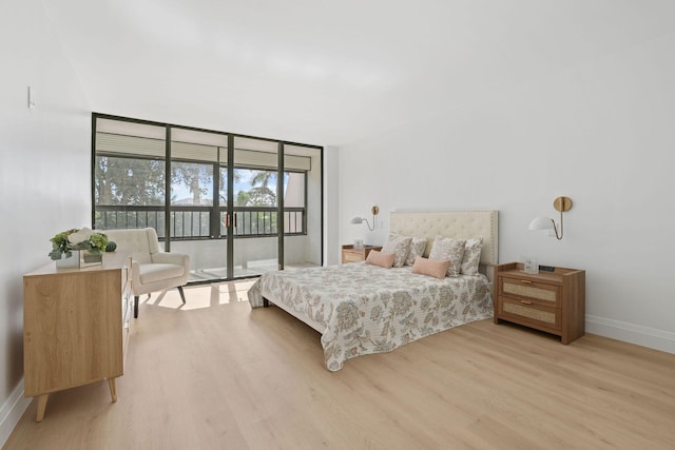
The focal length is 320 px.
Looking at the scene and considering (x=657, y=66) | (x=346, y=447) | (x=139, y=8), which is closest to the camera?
(x=346, y=447)

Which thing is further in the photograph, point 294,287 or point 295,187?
point 295,187

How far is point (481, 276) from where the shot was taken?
3693 millimetres

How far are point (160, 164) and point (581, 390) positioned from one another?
5.57m

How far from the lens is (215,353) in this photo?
2.69 m

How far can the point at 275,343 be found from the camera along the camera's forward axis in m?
2.90

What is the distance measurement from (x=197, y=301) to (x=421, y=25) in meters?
3.94

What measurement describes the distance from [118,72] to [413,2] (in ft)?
9.51

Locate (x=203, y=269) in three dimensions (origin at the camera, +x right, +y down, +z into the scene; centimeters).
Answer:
(-225, 74, 538)

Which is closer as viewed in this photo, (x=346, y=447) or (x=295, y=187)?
(x=346, y=447)

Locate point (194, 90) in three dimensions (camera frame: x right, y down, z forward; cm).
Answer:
(-162, -153, 365)

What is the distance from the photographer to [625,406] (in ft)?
6.29

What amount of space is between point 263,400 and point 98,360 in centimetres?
100

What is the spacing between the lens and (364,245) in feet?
18.7

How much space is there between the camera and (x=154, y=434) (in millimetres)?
1680

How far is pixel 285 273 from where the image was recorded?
378 cm

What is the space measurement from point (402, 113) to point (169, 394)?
4.10 meters

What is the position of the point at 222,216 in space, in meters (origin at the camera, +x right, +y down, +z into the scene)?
(-1.96, -0.14, 5.47)

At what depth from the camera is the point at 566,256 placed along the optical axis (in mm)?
3236

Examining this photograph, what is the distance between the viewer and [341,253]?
5.76 m

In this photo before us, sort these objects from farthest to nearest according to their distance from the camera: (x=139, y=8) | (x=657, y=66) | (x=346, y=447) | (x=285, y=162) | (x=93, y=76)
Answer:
(x=285, y=162) > (x=93, y=76) > (x=657, y=66) > (x=139, y=8) > (x=346, y=447)

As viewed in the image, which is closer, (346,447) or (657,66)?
(346,447)

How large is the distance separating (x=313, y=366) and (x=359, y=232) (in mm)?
3646
